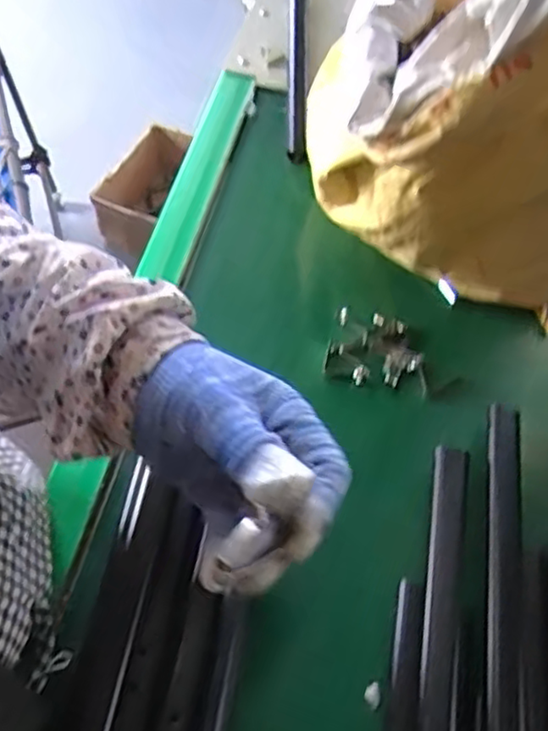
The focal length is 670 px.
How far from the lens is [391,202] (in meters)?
0.519

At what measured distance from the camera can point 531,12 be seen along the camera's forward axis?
1.248ft

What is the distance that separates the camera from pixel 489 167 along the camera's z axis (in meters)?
0.460

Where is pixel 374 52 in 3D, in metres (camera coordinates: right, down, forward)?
(0.069, -0.214, 0.465)

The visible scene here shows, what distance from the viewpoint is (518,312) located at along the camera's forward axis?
1.903ft

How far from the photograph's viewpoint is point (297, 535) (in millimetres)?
265

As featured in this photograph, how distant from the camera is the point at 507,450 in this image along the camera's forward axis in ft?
1.609

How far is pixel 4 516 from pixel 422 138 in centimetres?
34.1

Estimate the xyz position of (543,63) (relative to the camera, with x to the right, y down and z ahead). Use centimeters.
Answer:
(15.1, -17.0, 38.5)

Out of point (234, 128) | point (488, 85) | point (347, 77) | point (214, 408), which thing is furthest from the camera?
point (234, 128)

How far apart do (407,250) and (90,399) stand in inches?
13.19

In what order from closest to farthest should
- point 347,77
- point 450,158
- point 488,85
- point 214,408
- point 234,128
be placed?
1. point 214,408
2. point 488,85
3. point 450,158
4. point 347,77
5. point 234,128

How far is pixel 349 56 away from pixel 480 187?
0.151m

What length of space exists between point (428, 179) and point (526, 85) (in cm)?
8.9

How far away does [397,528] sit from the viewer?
0.474 m

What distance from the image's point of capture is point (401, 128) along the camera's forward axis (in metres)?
0.428

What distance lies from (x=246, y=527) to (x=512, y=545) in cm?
26.8

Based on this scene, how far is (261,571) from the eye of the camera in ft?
0.845

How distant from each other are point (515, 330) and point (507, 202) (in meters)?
0.139

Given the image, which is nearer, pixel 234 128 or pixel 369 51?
pixel 369 51

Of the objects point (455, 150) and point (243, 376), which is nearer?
point (243, 376)

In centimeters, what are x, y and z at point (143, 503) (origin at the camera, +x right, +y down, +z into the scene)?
(-9.0, 9.5, 45.2)
